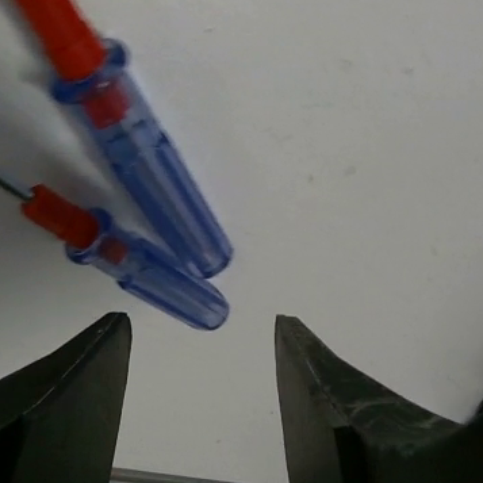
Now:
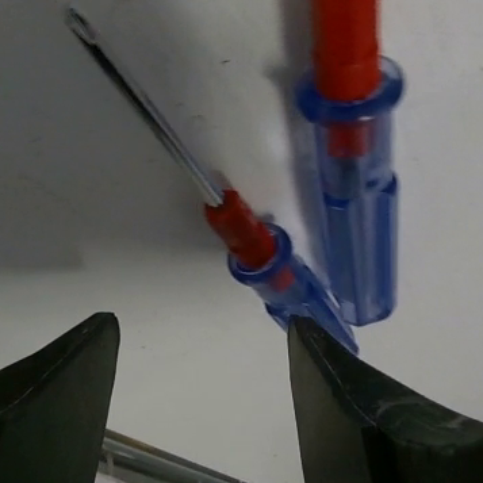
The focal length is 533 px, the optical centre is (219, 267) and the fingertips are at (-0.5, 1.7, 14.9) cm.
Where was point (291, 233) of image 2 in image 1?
[110, 209]
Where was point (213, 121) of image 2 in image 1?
[0, 129]
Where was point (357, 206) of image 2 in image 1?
[141, 164]
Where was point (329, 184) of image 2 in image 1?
[111, 154]
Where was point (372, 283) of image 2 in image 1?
[199, 234]
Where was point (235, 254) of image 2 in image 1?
[64, 240]
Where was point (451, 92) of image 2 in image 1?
[191, 55]
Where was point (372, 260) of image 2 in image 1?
[185, 211]
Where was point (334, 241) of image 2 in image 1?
[142, 204]
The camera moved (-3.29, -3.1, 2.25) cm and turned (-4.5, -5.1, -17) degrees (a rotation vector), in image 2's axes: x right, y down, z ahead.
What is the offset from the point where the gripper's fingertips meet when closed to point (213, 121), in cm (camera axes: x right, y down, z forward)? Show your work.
In image 1: (0, 129)
Lens distortion: small
Corrected for the turn = (0, 129) rotated by (4.5, 5.1, 17) degrees = (103, 37)
Parallax in x = 103 - 213 = -110 px
Pixels from centre = 103 - 219 = -116 px
Depth = (focal length * move right - pixels from centre * move ahead) / parallax = (533 * (-3.29) - (-116) * 2.25) / (-110) = (-1753.57 - (-261)) / (-110) = -1492.57 / (-110) = 13.6 cm
Right of the camera = (x - centre x) * depth / focal length = (213 - 219) * 13.6 / 533 = -0.2 cm
Down from the camera = (y - centre y) * depth / focal length = (121 - 267) * 13.6 / 533 = -3.7 cm
Offset = (right, down, depth) - fingertips = (-0.2, -3.7, 13.6) - (-0.5, 1.7, 14.9) = (0.3, -5.4, -1.3) cm
Would closing now pinch that exact spot? no
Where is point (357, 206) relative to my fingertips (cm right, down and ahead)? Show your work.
In image 1: (141, 164)
Lens distortion: small
Corrected for the turn = (141, 164) rotated by (4.5, 5.1, 17) degrees = (227, 110)
Parallax in x = 227 - 357 = -130 px
Pixels from centre = 227 - 219 = 8 px
Depth = (focal length * move right - pixels from centre * move ahead) / parallax = (533 * (-3.29) - 8 * 2.25) / (-130) = (-1753.57 - 18) / (-130) = -1771.57 / (-130) = 13.6 cm
Right of the camera = (x - centre x) * depth / focal length = (357 - 219) * 13.6 / 533 = 3.5 cm
Down from the camera = (y - centre y) * depth / focal length = (206 - 267) * 13.6 / 533 = -1.6 cm
Offset = (right, down, depth) - fingertips = (3.5, -1.6, 13.6) - (-0.5, 1.7, 14.9) = (4.0, -3.3, -1.3) cm
Would closing now pinch that exact spot? no
